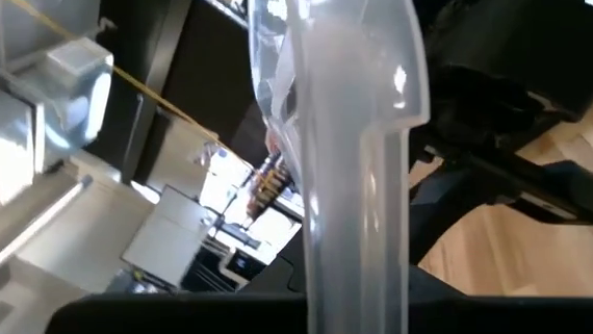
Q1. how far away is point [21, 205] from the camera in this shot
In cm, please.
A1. ~327.9 cm.

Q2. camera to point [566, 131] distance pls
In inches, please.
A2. ~18.8 in.

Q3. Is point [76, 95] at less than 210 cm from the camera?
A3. No.

